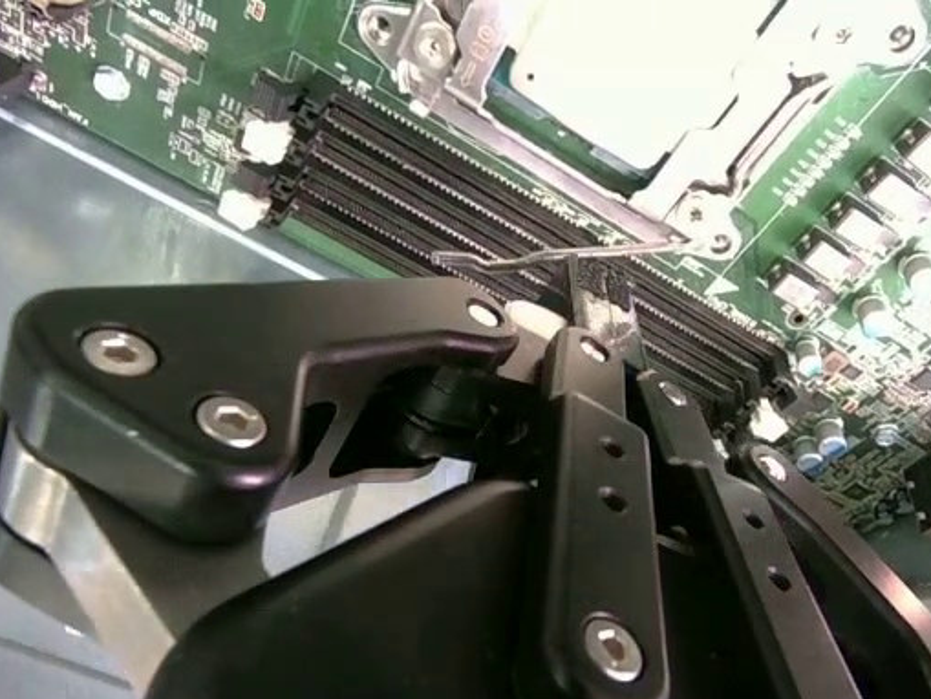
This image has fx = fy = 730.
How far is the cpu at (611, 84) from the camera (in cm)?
15.5
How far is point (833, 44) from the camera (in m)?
0.15
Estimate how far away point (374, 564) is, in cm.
7.4
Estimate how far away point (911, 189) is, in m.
0.16
